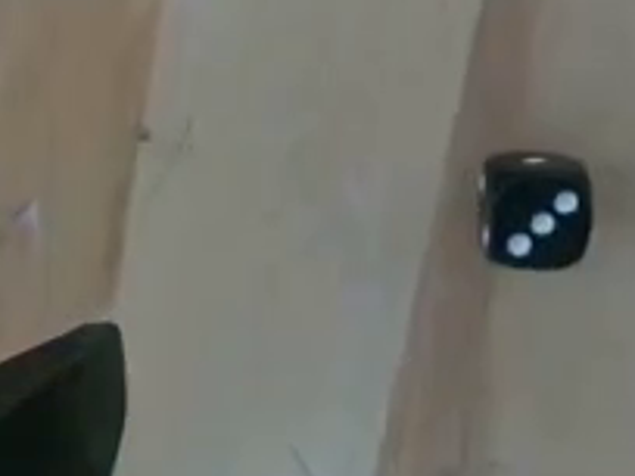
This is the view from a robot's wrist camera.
The spot at pixel (471, 387): less than 200 mm from camera? Return a boolean.
Answer: true
please estimate depth for the spot at pixel (512, 23)
I need it in millimetres.
Answer: 137 mm
Tell me the distance from the camera to the small black die at (533, 213). I need it in millimetres.
Answer: 133 mm
I'd like the distance from the camera to the spot at pixel (418, 107). I need it in millimetres.
Answer: 141 mm
